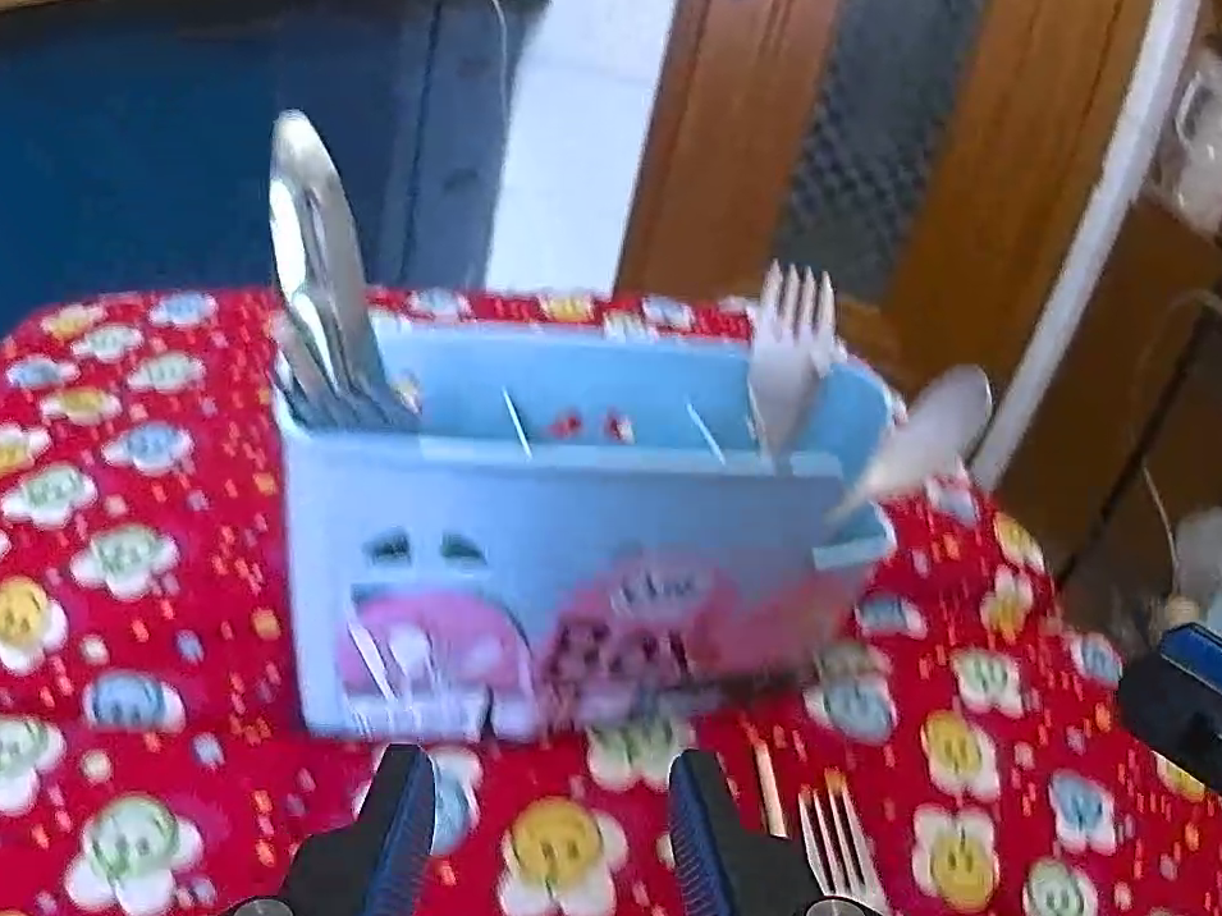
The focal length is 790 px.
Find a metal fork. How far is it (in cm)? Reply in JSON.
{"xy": [834, 846], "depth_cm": 22.9}
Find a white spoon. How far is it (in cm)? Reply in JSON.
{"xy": [956, 406], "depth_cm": 24.4}
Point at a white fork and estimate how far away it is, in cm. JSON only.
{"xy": [792, 348], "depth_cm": 24.3}
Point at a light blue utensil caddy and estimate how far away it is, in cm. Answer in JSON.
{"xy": [515, 580], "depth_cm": 20.4}
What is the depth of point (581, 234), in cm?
156.7
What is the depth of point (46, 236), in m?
0.570
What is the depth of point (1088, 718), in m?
0.293
